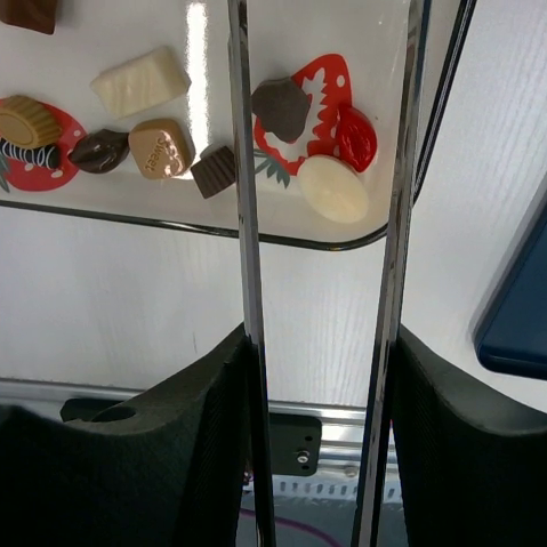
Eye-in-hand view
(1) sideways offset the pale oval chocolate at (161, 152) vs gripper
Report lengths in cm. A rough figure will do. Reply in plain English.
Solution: Relative to the jaws, the side-to-side position of the pale oval chocolate at (161, 152) is 8 cm left.
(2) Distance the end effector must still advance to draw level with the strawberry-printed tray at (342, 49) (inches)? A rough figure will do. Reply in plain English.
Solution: The forward distance from the fingertips along the gripper's axis to the strawberry-printed tray at (342, 49) is 5 in.
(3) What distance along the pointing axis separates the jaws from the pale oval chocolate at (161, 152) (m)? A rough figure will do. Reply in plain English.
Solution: Counting only the direction the gripper points, the pale oval chocolate at (161, 152) is ahead of the jaw tips by 0.10 m.
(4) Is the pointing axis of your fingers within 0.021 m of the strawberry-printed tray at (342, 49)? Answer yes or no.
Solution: No
